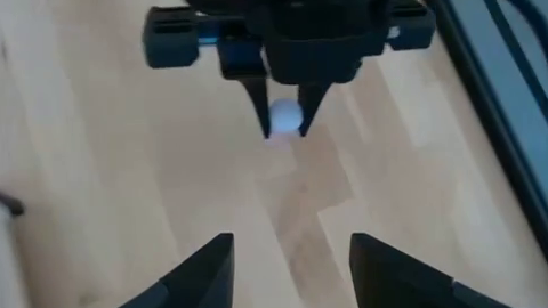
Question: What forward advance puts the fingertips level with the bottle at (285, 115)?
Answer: 188 millimeters

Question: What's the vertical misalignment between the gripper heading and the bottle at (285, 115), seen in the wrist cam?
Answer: Up 11 millimeters

